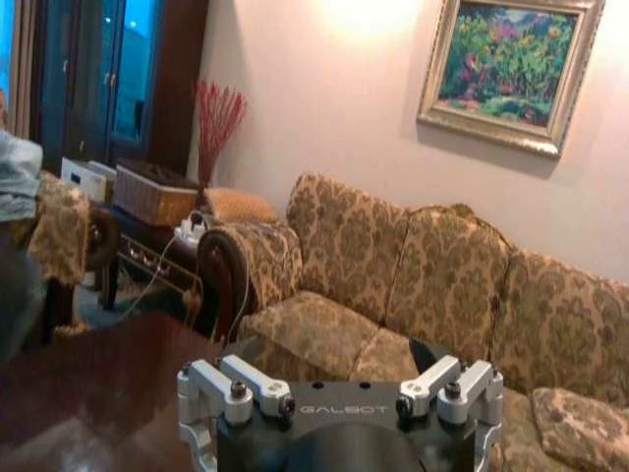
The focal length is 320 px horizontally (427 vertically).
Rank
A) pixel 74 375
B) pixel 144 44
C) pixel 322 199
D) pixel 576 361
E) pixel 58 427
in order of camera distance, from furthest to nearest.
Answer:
pixel 144 44
pixel 322 199
pixel 576 361
pixel 74 375
pixel 58 427

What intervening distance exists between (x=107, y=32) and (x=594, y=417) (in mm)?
3489

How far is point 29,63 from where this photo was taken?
288.1cm

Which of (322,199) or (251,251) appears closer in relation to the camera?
(251,251)

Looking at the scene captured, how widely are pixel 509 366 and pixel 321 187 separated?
4.089 ft

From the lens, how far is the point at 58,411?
2.179ft

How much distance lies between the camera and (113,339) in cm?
91.6

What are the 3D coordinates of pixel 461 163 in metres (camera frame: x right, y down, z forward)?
(0.889, -0.352, 1.967)

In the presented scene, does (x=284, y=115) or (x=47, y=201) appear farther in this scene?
(x=284, y=115)

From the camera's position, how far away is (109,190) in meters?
2.102

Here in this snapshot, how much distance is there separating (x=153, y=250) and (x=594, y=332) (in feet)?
7.419

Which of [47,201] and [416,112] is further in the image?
[416,112]

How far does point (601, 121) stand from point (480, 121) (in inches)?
23.16

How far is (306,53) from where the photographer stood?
232.2 centimetres

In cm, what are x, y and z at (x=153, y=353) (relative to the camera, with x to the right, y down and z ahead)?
(-47.5, 24.8, 92.0)

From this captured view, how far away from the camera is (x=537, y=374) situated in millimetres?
1513

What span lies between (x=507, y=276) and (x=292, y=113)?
1.623 metres

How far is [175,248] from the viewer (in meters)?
1.752

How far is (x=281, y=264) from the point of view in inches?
69.90

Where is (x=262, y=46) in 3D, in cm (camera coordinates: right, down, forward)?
(-42.0, -111.1, 244.8)

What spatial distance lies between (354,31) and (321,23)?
0.252 metres

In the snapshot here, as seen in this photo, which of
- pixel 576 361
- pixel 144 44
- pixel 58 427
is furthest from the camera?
pixel 144 44

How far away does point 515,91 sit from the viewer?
6.030 ft
